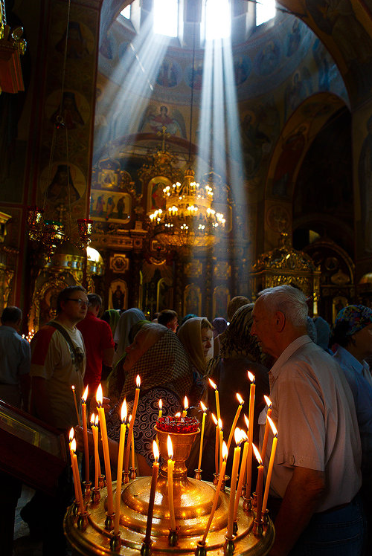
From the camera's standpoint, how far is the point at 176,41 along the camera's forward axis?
15092 millimetres

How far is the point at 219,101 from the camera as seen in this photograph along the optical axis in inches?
569

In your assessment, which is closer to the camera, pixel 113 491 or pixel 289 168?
pixel 113 491

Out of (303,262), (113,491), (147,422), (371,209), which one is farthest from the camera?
(303,262)

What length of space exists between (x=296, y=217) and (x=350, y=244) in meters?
2.46

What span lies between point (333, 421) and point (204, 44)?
16.6m

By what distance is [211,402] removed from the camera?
202 centimetres

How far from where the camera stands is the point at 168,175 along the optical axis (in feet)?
44.7

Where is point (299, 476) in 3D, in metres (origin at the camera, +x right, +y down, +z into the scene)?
(0.36, 0.63, 1.27)

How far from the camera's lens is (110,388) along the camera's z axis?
8.37 ft

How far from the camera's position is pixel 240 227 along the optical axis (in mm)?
14130

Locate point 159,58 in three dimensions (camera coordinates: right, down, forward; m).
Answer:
(-0.95, -7.90, 14.69)

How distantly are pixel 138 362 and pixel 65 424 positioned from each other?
38.5 inches

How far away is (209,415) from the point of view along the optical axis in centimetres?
204

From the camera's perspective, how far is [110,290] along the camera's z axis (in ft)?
42.4

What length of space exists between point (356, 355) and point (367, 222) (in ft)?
25.3

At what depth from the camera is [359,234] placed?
30.9 feet

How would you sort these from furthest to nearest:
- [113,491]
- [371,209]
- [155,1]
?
[155,1] > [371,209] > [113,491]

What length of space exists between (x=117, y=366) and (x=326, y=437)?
145cm

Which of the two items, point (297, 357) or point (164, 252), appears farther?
point (164, 252)

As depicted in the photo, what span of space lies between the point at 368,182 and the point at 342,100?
12.2 ft

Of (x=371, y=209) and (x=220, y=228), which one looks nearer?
(x=371, y=209)

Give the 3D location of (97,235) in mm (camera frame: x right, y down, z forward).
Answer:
(-2813, -1352, 12856)
